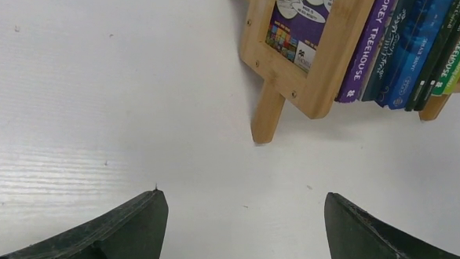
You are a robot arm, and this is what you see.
the purple paperback @ (355, 79) distance along gripper axis - 16.3 centimeters
the purple paperback @ (355, 79) left-right relation to gripper - right
